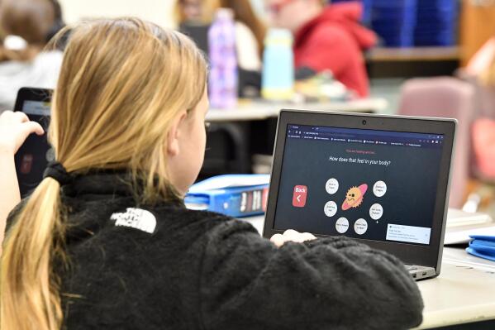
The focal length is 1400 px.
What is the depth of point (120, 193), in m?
1.864
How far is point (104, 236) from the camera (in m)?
1.842
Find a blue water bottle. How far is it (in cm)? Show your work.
Position in the image: (278, 66)
Edge pixels: (277, 100), (278, 29)
Span in the image = √((278 − 277)² + (100 − 29)²) = 71 px
Real span ≈ 21.3 cm
Depth = focal length × real span ÷ span in the image = 1400 × 21.3 ÷ 71 = 420.0 cm
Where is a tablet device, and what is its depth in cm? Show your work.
Position in the image: (34, 142)
Edge pixels: (28, 193), (36, 88)
Span in the image = √((36 − 28)² + (193 − 88)²) = 105 px
Real span ≈ 18.3 cm
Depth = focal length × real span ÷ span in the image = 1400 × 18.3 ÷ 105 = 244.0 cm
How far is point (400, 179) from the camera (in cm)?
216.9
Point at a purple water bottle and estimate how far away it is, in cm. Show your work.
Position in the image: (222, 60)
Edge pixels: (222, 8), (222, 108)
Span in the image = 108 − 8 = 100 px
Real span ≈ 29.4 cm
Depth = focal length × real span ÷ span in the image = 1400 × 29.4 ÷ 100 = 411.6 cm
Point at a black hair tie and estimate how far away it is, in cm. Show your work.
Position in the image: (57, 173)
Edge pixels: (46, 166), (71, 181)
Span in the image = √((71 − 46)² + (181 − 166)²) = 29 px
Real span ≈ 3.8 cm
Depth = focal length × real span ÷ span in the image = 1400 × 3.8 ÷ 29 = 183.4 cm
